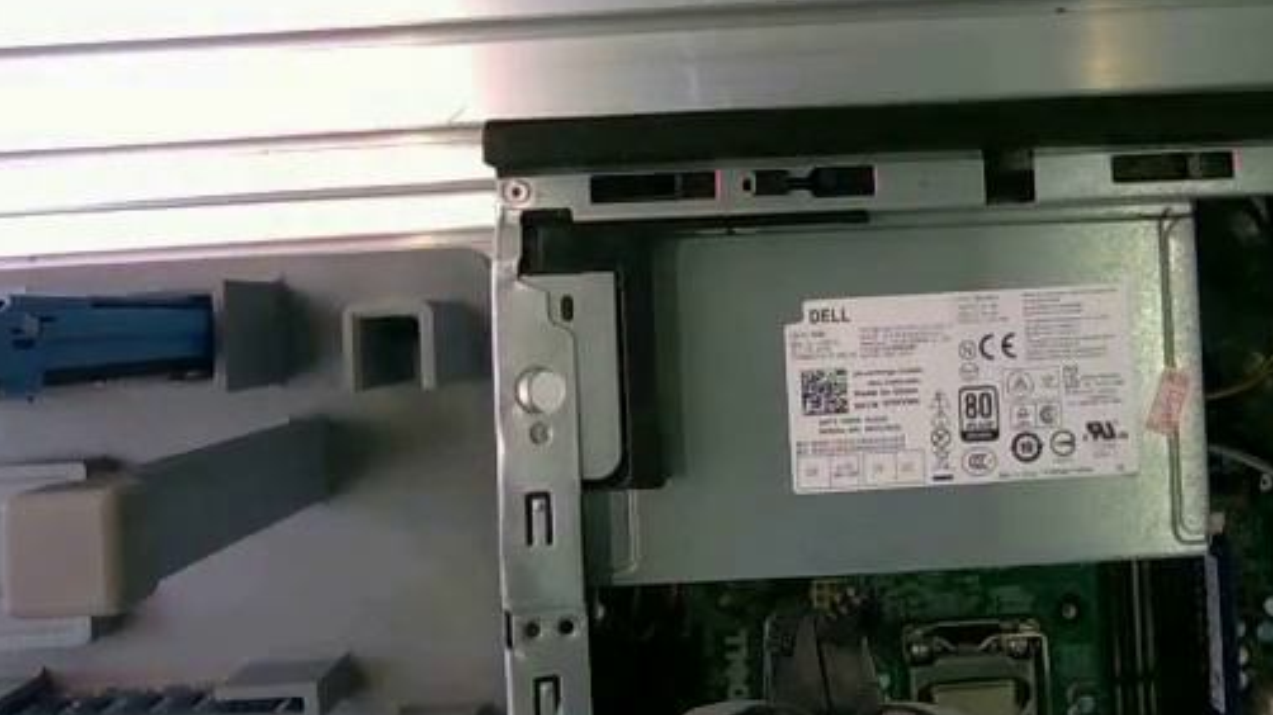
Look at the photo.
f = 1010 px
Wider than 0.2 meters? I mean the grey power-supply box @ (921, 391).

Nope.

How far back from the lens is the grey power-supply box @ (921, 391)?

0.222 meters.

